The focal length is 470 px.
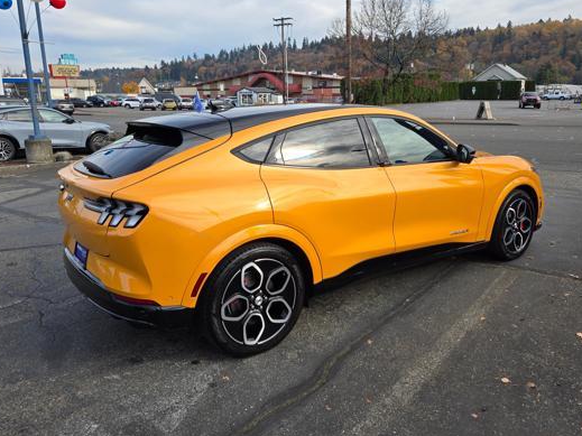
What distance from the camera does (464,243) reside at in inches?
167

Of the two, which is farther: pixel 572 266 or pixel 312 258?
pixel 572 266

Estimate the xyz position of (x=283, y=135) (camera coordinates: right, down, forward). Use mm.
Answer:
(-53, -572, 3226)

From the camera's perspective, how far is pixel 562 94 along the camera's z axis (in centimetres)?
7730

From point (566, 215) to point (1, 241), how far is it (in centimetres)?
739

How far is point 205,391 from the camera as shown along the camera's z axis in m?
2.80

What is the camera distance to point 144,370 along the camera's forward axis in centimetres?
305

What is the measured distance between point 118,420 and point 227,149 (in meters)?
1.67

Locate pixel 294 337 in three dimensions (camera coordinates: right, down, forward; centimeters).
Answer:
(3, 86, 338)

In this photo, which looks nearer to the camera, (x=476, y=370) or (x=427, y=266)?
(x=476, y=370)

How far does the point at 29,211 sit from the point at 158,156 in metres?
5.42

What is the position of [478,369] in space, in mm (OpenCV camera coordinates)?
(1163, 938, 2906)

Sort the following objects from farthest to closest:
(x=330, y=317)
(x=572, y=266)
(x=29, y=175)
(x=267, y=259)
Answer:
(x=29, y=175) → (x=572, y=266) → (x=330, y=317) → (x=267, y=259)

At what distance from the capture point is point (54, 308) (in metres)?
3.96

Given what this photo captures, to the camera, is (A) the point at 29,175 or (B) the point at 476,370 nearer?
(B) the point at 476,370

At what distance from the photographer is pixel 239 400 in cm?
270

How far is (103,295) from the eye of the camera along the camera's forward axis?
2.91 m

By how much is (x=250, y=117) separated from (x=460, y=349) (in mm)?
2140

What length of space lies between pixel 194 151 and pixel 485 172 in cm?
269

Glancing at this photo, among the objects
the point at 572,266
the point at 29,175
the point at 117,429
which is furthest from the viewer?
the point at 29,175

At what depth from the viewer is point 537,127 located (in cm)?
2262

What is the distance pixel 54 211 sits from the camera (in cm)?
732

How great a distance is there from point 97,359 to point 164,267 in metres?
0.99
